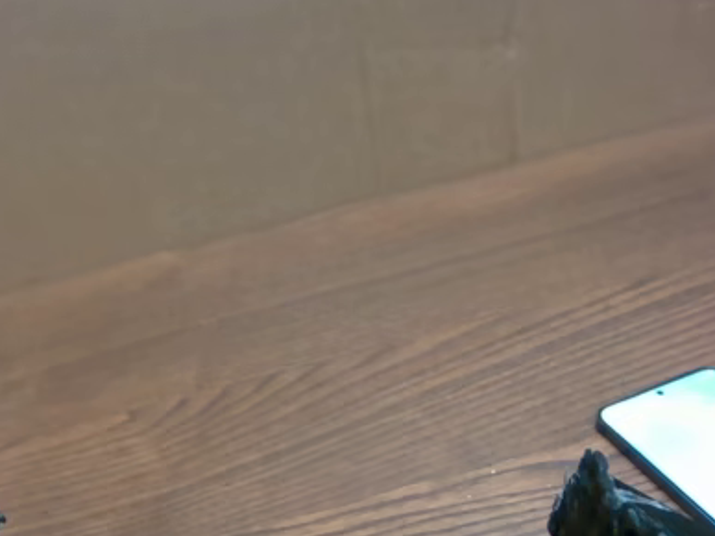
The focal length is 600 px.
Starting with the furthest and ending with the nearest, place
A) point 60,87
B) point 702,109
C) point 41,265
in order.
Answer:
point 702,109
point 41,265
point 60,87

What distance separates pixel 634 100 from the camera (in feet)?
2.190

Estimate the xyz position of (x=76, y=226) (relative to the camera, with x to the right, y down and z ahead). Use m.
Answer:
(-0.280, -0.042, 0.571)

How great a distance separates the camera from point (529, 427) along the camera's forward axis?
328mm

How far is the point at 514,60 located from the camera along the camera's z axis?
24.26 inches

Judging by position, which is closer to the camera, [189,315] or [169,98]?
[189,315]

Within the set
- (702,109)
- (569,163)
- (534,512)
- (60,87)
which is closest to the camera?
(534,512)

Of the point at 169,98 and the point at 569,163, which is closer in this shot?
the point at 169,98

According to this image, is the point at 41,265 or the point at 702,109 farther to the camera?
the point at 702,109

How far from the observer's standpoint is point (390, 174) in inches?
24.92

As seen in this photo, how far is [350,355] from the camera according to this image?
1.326 feet

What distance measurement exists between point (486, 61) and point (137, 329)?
1.369 ft

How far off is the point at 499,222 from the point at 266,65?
25.5 centimetres

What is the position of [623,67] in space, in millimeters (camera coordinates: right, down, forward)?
(267, -203, 648)

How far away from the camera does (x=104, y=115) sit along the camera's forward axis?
536 millimetres

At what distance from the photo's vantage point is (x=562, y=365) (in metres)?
0.367

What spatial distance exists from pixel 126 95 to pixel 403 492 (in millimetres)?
427

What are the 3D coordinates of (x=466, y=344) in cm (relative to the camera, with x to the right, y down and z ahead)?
(6.9, 5.0, 39.7)

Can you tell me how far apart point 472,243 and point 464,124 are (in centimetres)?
17.2

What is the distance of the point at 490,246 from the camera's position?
50.4cm

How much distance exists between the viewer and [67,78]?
515mm

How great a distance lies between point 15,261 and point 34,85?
0.578 ft

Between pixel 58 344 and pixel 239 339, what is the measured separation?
0.164 meters
